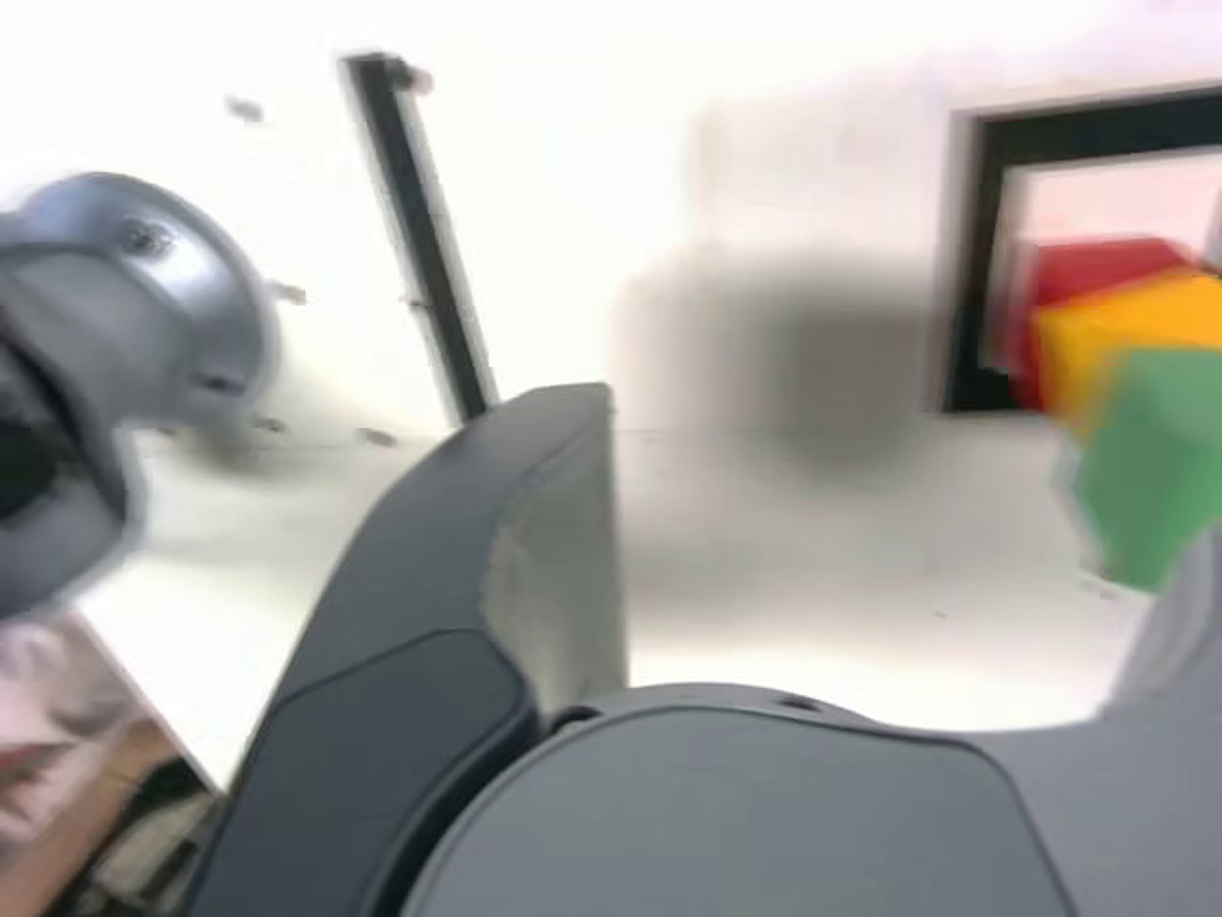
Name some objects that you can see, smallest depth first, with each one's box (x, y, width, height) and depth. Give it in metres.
1. yellow cube: [1037, 271, 185, 166]; 0.198 m
2. black square frame: [941, 86, 281, 327]; 0.210 m
3. red cube: [1006, 237, 189, 174]; 0.223 m
4. black bar: [344, 53, 149, 369]; 0.241 m

